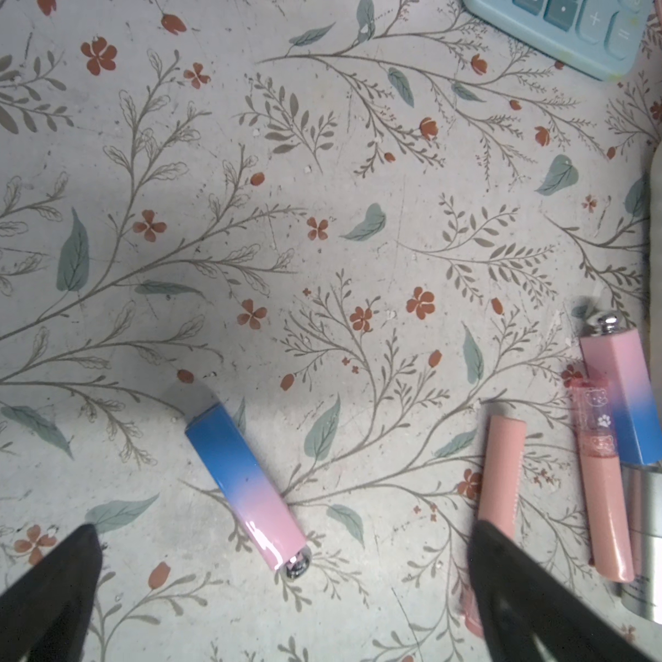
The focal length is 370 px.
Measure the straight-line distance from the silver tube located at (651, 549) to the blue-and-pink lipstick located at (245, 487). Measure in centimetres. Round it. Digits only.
23

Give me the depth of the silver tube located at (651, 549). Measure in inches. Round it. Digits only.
8

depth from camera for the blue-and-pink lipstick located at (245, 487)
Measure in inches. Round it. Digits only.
6

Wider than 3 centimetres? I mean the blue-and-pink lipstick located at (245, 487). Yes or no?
No.

